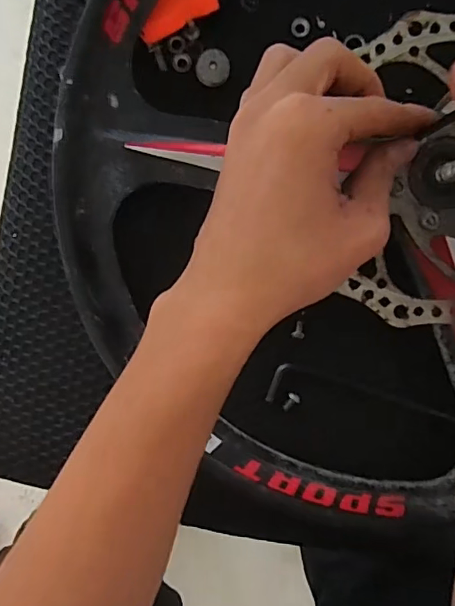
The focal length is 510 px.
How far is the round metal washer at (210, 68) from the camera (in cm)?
32.4
